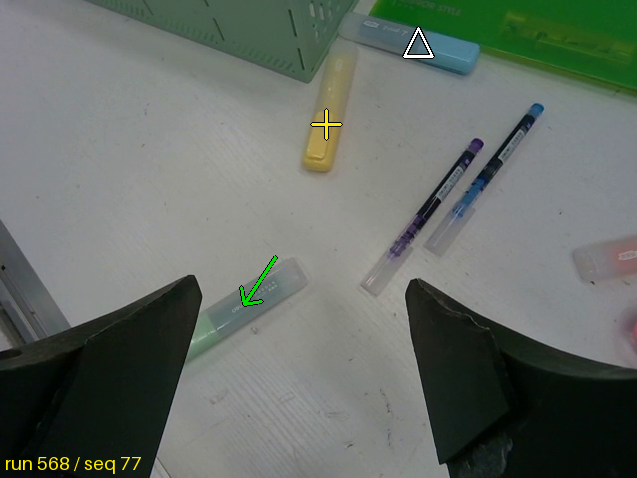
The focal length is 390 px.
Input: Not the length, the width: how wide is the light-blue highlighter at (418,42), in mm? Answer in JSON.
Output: {"estimate_mm": 23}
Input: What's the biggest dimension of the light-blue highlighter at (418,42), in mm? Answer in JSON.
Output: {"estimate_mm": 117}
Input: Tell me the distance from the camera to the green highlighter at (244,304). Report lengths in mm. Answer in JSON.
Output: {"estimate_mm": 283}
